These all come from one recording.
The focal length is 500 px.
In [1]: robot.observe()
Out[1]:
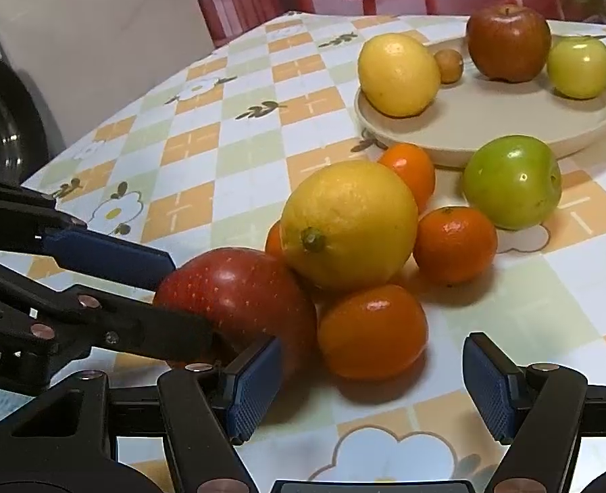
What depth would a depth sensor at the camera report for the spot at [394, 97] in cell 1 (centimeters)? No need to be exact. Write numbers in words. Thirty-two centimetres.
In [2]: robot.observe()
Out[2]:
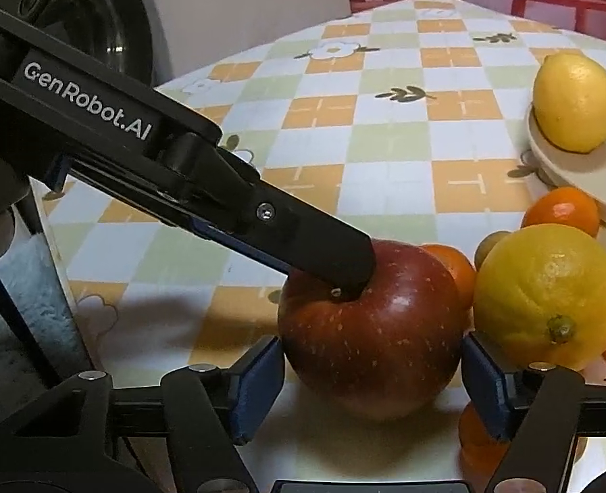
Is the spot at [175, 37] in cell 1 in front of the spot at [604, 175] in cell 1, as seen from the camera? No.
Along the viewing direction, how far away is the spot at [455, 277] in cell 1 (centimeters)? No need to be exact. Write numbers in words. Twenty-one centimetres.
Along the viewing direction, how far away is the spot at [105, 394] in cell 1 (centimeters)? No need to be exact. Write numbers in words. Nine centimetres.
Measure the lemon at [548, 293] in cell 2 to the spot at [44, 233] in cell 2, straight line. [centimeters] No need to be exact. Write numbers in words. Thirty-three centimetres.
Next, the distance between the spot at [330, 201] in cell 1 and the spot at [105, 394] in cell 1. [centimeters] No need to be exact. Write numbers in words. Twelve centimetres.
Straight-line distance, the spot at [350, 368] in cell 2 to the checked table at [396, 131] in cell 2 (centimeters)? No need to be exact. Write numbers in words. Twenty-five centimetres.
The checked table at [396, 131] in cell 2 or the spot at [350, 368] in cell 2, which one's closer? The spot at [350, 368] in cell 2.
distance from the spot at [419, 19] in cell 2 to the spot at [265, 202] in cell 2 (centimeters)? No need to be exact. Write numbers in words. Fifty centimetres.
